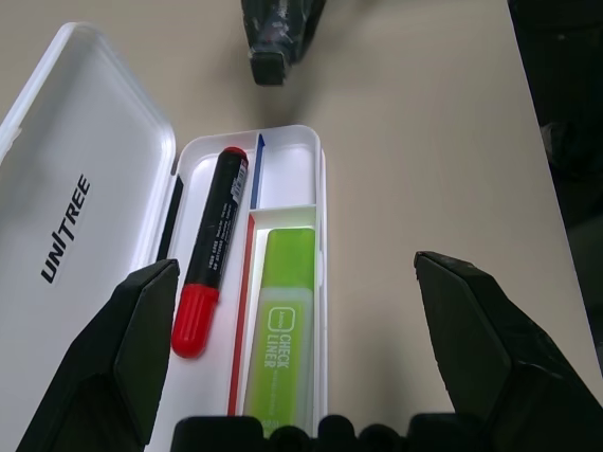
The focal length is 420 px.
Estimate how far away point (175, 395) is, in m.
0.18
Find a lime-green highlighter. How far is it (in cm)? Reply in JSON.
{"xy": [281, 357], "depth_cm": 17.2}
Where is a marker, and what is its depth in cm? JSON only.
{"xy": [199, 295], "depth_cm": 19.4}
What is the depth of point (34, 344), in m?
0.15
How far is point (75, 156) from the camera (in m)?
0.18
